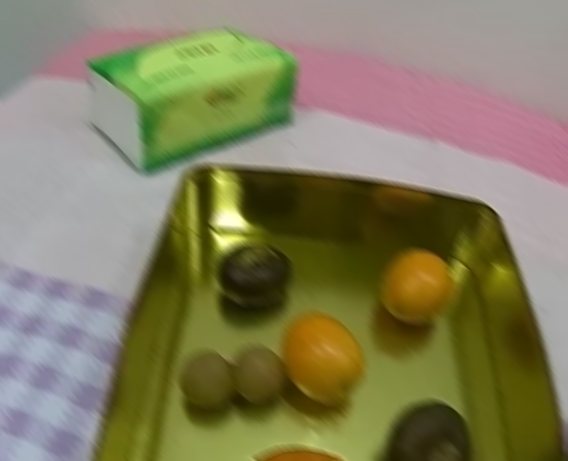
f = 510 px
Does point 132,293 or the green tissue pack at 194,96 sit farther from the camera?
the green tissue pack at 194,96
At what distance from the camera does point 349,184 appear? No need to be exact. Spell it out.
two hundred seventy-nine millimetres
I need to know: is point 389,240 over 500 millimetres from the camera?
no
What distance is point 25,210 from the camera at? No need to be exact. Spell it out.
three hundred nineteen millimetres
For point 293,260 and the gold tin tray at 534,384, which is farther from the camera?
point 293,260
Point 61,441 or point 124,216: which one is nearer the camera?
point 61,441
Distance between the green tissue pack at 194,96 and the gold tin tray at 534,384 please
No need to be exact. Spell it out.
two hundred seventy-three millimetres
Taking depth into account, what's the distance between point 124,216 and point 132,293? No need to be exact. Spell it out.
sixty-eight millimetres
